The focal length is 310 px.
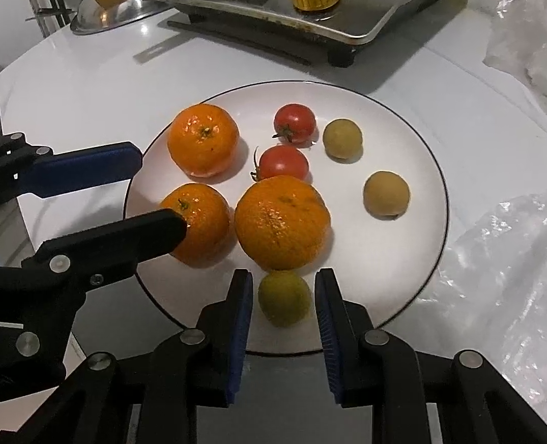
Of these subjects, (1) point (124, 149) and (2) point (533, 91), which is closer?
(1) point (124, 149)

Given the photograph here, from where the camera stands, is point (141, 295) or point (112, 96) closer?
point (141, 295)

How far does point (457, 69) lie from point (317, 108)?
19.4cm

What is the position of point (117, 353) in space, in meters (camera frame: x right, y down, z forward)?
(-0.085, 0.073, 0.145)

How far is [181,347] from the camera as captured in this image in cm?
7.7

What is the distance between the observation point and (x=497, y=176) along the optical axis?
0.187 metres

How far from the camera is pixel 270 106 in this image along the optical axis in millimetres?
207

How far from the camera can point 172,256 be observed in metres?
0.153

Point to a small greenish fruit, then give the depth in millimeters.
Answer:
(284, 299), 130 millimeters

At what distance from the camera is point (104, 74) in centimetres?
30.5

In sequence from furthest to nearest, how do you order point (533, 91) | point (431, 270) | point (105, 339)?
point (533, 91) > point (105, 339) > point (431, 270)

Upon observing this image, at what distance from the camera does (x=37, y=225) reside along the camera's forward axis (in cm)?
19.3

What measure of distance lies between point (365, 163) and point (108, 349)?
19.0cm

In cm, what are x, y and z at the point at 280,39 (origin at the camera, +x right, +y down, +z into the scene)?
(0.6, -18.9, 28.7)

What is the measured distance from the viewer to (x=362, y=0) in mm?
195

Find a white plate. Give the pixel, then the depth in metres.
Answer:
(425,163), 0.161 metres

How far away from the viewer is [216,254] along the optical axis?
0.166m

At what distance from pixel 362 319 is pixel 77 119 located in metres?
0.312

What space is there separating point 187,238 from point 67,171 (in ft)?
0.211
